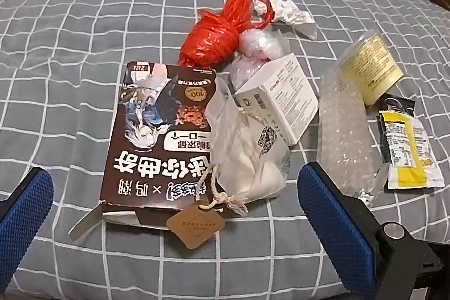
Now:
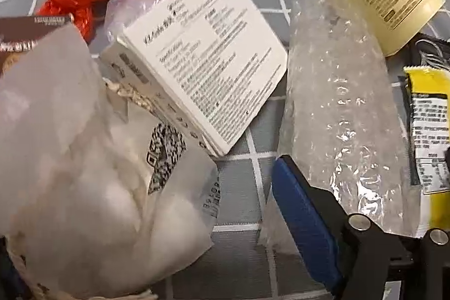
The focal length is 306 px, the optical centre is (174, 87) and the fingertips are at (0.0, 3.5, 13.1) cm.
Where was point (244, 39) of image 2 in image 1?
[302, 93]
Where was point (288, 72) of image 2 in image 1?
[319, 111]
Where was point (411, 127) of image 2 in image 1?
[385, 135]
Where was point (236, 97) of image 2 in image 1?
[299, 119]
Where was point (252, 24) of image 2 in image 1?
[305, 86]
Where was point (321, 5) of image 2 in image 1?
[334, 77]
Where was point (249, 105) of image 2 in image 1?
[303, 123]
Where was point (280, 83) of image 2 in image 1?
[315, 116]
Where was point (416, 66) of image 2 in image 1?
[386, 110]
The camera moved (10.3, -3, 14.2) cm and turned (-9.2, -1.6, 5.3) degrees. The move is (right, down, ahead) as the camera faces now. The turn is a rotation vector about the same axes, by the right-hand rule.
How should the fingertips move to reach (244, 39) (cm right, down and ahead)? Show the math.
Same point in image 1: (302, 93)
Lens distortion: too large to triangulate
Estimated depth ≈ 14.4 cm
Right of the camera = (x - centre x) * depth / focal length = (244 - 174) * 14.4 / 306 = 3.3 cm
Down from the camera = (y - centre y) * depth / focal length = (39 - 87) * 14.4 / 306 = -2.3 cm
From the fingertips = (right, down, depth) - fingertips = (3.3, -2.3, 14.4) - (0.0, 3.5, 13.1) = (3.3, -5.8, 1.3) cm
Would the fingertips close on that exact spot? no
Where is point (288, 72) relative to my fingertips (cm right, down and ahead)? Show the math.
Same point in image 1: (319, 111)
Lens distortion: too large to triangulate
Estimated depth ≈ 13.8 cm
Right of the camera ≈ 5.4 cm
Down from the camera ≈ -0.7 cm
From the fingertips = (right, down, depth) - fingertips = (5.4, -0.7, 13.8) - (0.0, 3.5, 13.1) = (5.4, -4.2, 0.7) cm
Would the fingertips close on that exact spot? no
